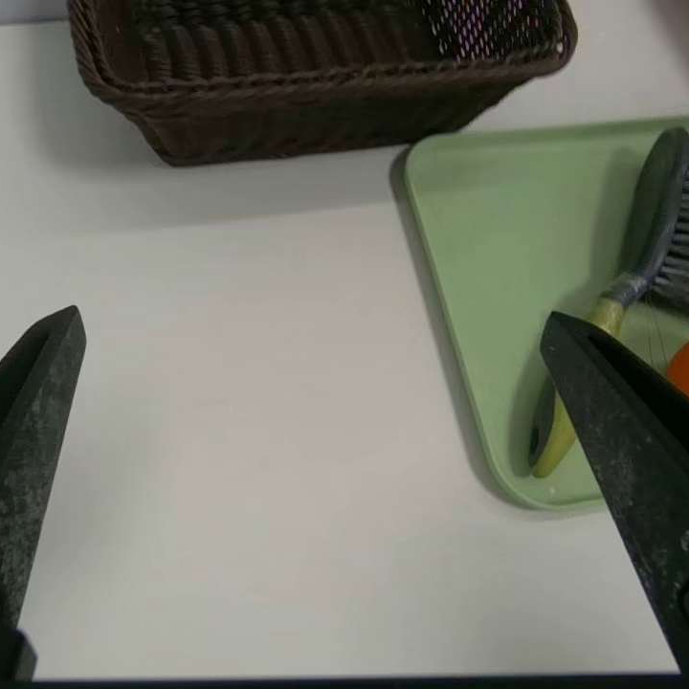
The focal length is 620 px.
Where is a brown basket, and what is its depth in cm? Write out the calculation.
Location: (245, 79)
Endpoints: (85, 82), (524, 82)
Size in pixels = 524 - 85 = 439 px
Actual size ≈ 26.0 cm
Depth = focal length * actual size / size in pixels = 620 * 26.0 / 439 = 36.7 cm
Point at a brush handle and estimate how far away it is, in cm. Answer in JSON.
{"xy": [551, 432], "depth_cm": 33.5}
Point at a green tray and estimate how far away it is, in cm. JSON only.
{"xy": [518, 192], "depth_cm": 43.8}
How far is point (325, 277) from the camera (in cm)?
40.5
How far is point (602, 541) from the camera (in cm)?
34.0
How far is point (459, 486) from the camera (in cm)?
35.0
